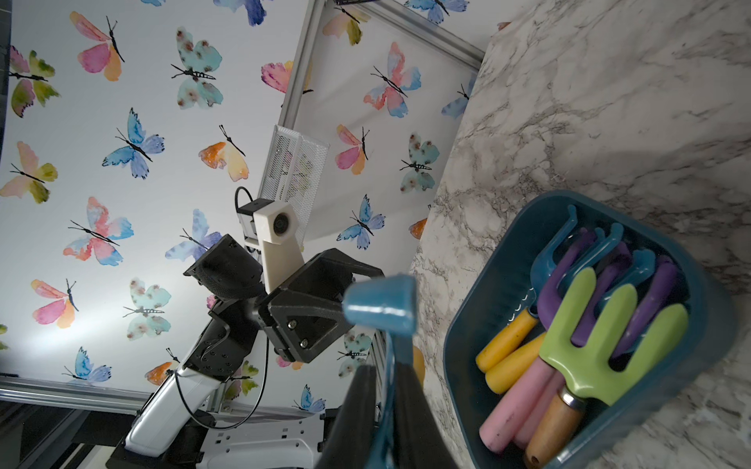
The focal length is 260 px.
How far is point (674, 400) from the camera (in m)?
0.185
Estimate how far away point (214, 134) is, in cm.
62.3
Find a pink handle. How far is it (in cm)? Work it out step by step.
Pixel: (509, 414)
Endpoints: (486, 446), (547, 364)
Size in pixels = √((547 - 486)² + (446 - 364)²) = 102 px
Actual size ≈ 9.8 cm
Distance = focal length · actual size / size in pixels = 260 · 9.8 / 102 = 25.0 cm
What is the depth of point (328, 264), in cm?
26.4
